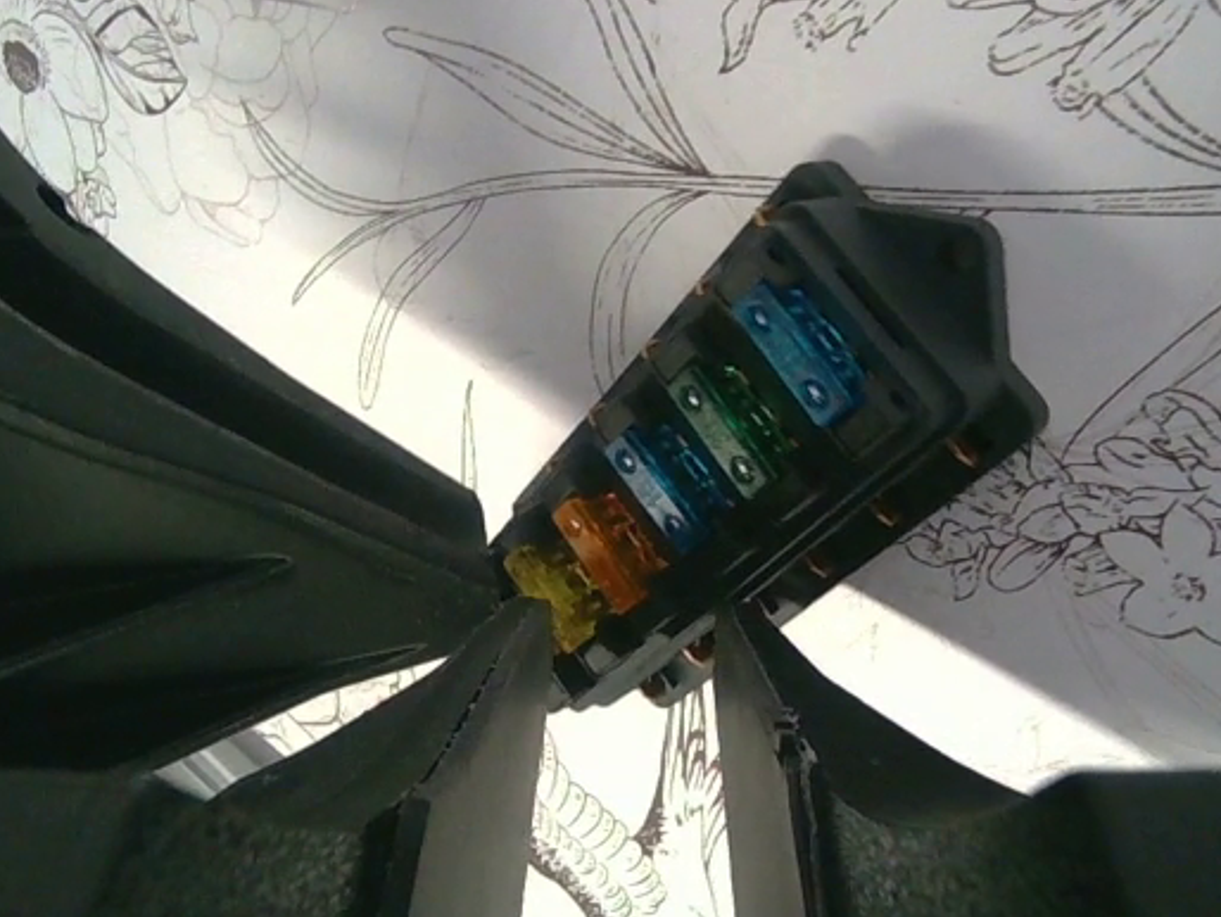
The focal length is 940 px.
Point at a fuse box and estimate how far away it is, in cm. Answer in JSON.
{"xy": [830, 386], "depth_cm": 12.2}
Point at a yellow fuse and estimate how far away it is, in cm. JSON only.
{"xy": [545, 573], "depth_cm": 15.3}
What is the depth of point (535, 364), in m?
0.190
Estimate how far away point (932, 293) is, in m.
0.129
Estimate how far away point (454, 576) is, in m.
0.140
